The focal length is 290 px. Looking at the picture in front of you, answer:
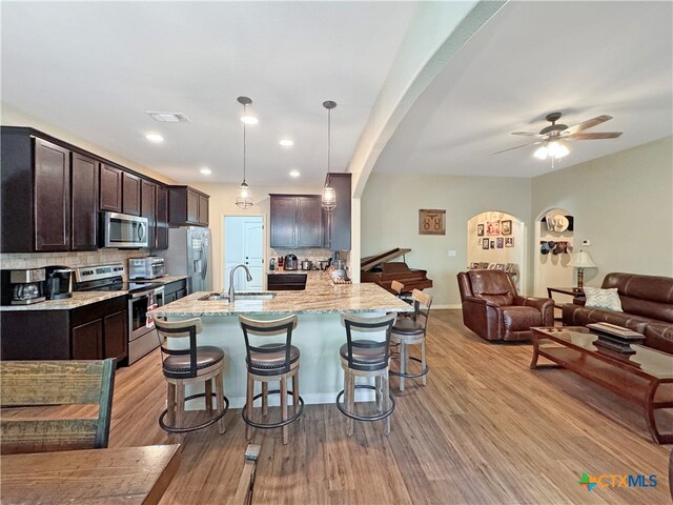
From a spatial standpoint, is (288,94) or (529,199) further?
(529,199)

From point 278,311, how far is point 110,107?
272 cm

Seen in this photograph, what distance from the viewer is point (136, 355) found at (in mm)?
3586

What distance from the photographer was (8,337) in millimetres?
2631

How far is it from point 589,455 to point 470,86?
10.0 feet

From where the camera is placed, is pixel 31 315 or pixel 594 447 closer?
pixel 594 447

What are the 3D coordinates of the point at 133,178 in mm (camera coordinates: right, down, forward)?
(-2894, -1054, 4125)

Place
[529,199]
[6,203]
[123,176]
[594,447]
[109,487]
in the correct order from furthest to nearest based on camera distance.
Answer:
[529,199], [123,176], [6,203], [594,447], [109,487]

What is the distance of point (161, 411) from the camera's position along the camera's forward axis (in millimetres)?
2529

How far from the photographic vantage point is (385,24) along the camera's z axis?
6.02 feet

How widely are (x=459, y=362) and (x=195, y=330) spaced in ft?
10.1

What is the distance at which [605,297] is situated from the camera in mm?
4199

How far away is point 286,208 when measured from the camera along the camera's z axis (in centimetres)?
600

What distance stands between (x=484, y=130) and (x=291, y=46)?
2788mm

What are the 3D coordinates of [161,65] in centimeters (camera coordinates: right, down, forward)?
(-136, -145, 226)

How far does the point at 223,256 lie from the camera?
21.0ft

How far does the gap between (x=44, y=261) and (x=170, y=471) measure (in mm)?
3595

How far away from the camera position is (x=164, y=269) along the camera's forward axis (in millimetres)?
4871

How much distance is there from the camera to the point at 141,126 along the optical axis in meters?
3.39

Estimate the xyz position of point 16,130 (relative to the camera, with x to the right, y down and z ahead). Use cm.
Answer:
(-285, -108, 258)

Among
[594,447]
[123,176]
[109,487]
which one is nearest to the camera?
[109,487]

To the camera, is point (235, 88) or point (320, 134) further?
point (320, 134)

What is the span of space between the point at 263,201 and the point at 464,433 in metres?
5.62
